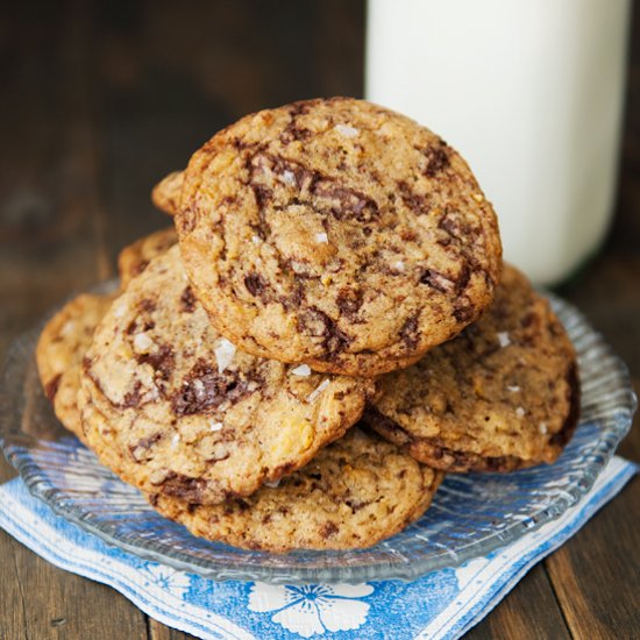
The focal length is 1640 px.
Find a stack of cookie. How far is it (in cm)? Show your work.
Position in the image: (312, 336)
Endpoints: (47, 392), (535, 294)
Size in the image = √((535 − 47)² + (392 − 294)²) = 498 px
Real size ≈ 14.0 cm
Depth = focal length × real size / size in the image = 1640 × 14.0 / 498 = 46.1 cm
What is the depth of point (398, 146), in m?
0.47
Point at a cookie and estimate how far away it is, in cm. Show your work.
Position in the image: (336, 237)
Endpoints: (180, 203), (499, 272)
Size in the image = √((499 − 180)² + (272 − 203)²) = 326 px
Real size ≈ 9.0 cm
Depth = focal length × real size / size in the image = 1640 × 9.0 / 326 = 45.3 cm
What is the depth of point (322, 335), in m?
0.44
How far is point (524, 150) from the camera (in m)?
0.59
